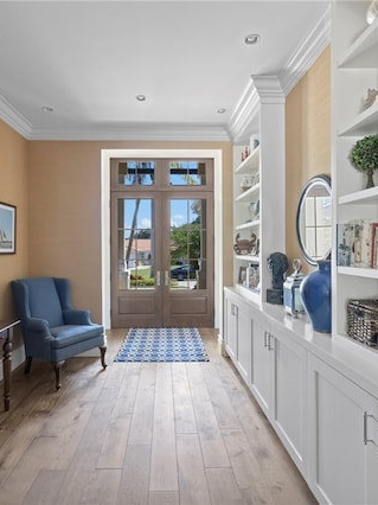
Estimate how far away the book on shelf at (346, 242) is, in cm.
179.1
